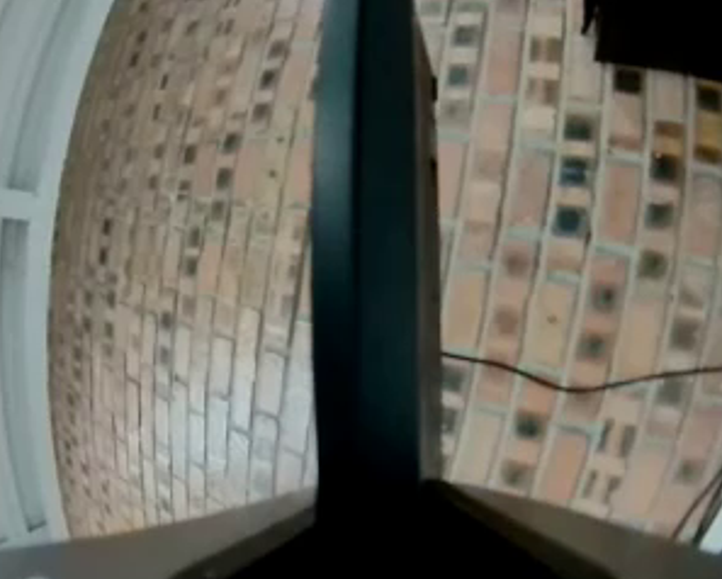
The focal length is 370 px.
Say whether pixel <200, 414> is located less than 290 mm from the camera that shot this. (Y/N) N.
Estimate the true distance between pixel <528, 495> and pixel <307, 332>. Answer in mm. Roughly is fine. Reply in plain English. ~422 mm
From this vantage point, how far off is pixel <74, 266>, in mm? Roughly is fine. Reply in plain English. Estimated at 956 mm.
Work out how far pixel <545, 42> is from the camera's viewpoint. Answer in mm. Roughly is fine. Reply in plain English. I'd estimate 444 mm.
